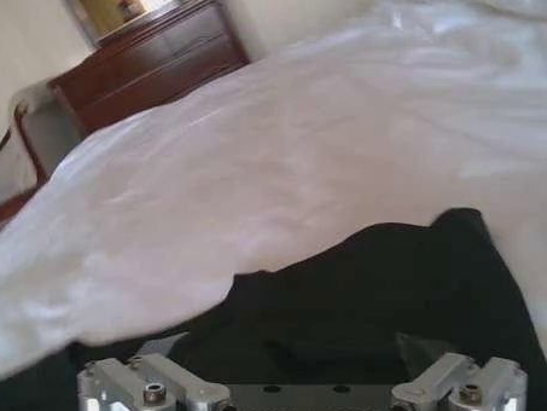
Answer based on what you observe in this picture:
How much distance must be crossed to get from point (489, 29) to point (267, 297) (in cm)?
55.7

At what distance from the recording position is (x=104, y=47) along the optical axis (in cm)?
285.5

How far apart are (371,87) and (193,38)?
7.925 ft

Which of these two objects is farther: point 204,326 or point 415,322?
point 204,326

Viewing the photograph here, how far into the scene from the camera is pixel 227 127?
0.836m

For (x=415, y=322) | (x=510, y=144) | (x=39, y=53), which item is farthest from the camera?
(x=39, y=53)

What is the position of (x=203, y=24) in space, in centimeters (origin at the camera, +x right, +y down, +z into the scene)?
(-40.3, -104.0, 280.4)

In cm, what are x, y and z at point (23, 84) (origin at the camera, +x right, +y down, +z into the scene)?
(-172.1, -83.4, 330.4)

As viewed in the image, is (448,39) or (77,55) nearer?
(448,39)

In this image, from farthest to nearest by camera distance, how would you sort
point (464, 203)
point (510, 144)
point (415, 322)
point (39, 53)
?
point (39, 53)
point (510, 144)
point (464, 203)
point (415, 322)

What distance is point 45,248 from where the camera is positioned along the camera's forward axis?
0.683m

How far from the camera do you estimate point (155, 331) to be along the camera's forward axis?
39.6cm

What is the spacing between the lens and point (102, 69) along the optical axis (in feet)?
9.435

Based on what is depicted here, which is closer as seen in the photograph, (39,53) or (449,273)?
(449,273)

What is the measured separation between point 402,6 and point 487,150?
795 mm

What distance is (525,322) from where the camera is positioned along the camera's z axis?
0.225 m

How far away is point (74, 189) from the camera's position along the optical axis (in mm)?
960

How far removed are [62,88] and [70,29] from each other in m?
0.543

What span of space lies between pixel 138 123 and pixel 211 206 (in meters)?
0.878

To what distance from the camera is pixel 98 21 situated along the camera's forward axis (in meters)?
3.141

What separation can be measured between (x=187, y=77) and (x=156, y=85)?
197 mm

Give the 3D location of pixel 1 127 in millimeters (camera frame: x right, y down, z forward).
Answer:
(-1940, -555, 3405)

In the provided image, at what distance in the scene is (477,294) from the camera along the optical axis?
10.01 inches
